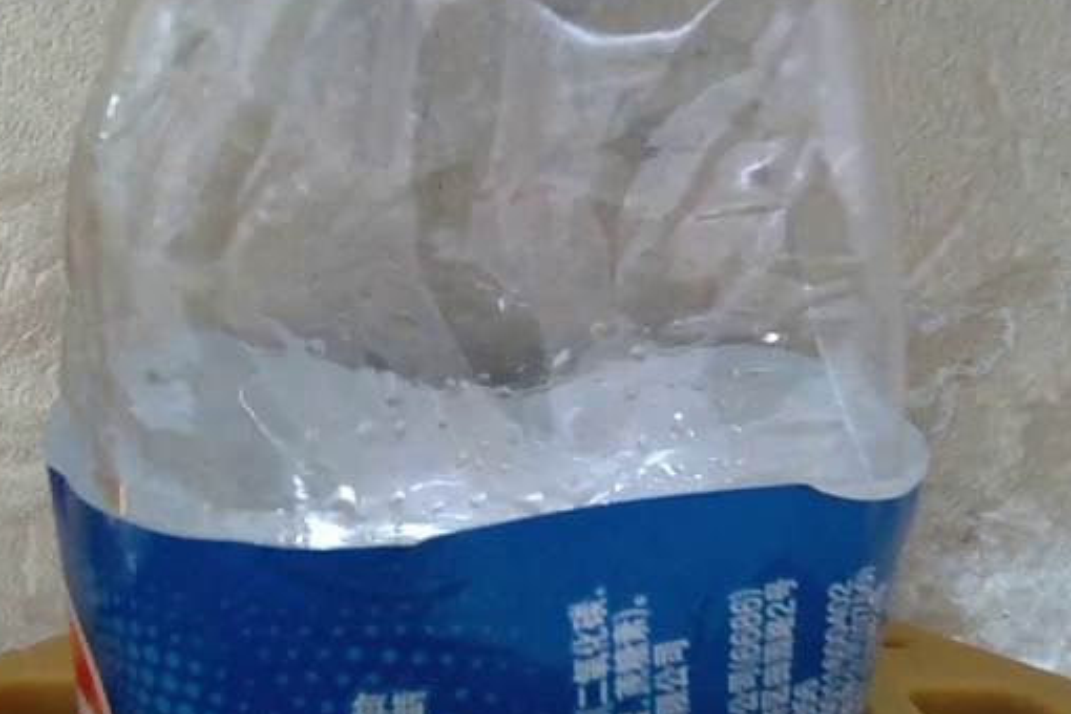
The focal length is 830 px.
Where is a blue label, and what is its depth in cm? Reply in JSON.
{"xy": [643, 670], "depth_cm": 4.9}
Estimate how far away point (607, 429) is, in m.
0.053
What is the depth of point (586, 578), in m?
0.048
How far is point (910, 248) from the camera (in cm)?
7.8
